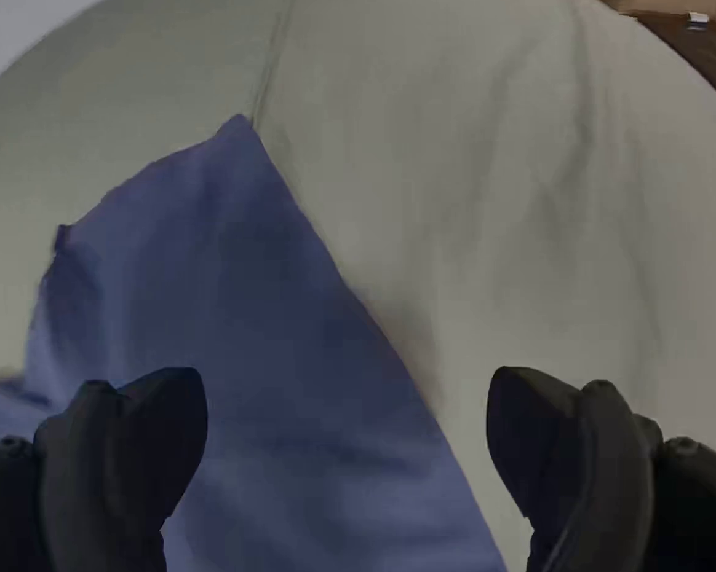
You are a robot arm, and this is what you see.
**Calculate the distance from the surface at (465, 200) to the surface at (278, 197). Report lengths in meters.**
About 0.104 meters.

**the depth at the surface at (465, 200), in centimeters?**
It's 17.7 centimeters away.

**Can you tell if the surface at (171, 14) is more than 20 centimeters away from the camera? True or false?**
True

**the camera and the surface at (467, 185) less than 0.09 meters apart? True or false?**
False

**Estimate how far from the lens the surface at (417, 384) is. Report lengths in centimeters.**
Roughly 15.1 centimeters.

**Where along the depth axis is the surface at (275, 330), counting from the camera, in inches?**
About 6.5 inches.

